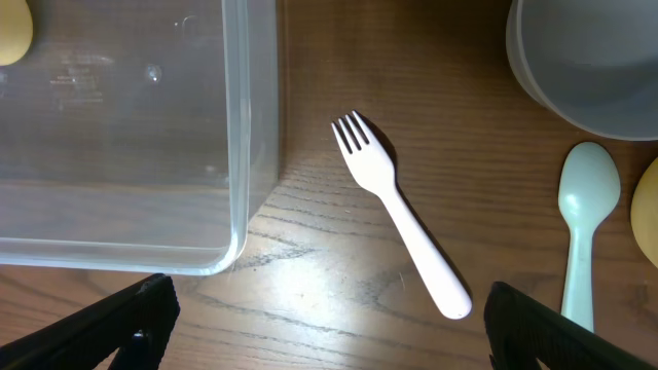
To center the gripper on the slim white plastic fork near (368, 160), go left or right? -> right
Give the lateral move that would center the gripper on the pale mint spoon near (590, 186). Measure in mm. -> right: 158 millimeters
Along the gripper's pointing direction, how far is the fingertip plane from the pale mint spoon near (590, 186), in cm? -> 11 centimeters
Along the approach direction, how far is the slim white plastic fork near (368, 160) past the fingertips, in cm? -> 13 centimeters
